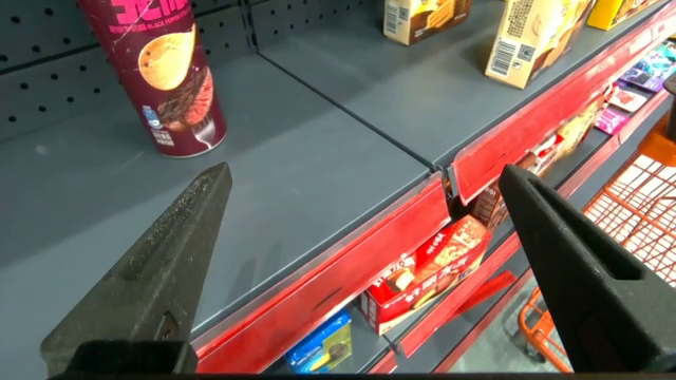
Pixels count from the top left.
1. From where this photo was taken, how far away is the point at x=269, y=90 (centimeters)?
35.1
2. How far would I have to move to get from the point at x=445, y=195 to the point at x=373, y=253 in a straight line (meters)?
0.080
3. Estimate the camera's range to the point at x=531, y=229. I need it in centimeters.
10.4
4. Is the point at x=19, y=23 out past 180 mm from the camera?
Yes.
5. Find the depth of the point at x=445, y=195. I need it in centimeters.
28.2
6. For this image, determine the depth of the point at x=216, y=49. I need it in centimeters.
37.3
